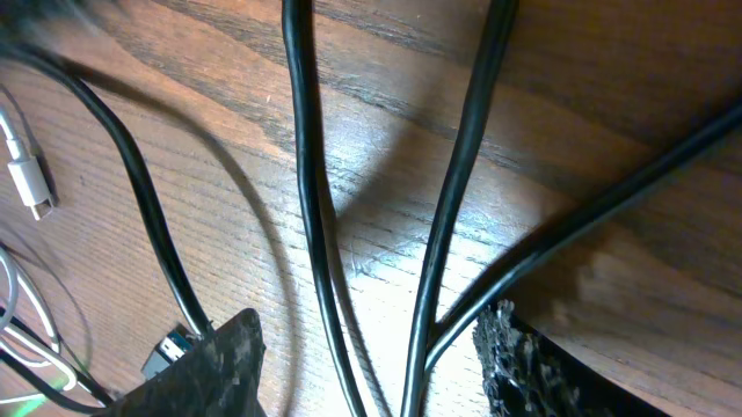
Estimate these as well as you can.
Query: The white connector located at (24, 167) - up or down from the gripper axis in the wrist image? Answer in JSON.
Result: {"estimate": "up"}
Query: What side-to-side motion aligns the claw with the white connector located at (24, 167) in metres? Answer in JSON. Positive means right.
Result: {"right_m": -0.128}
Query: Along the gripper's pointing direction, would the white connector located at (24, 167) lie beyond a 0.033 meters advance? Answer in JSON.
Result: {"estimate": true}
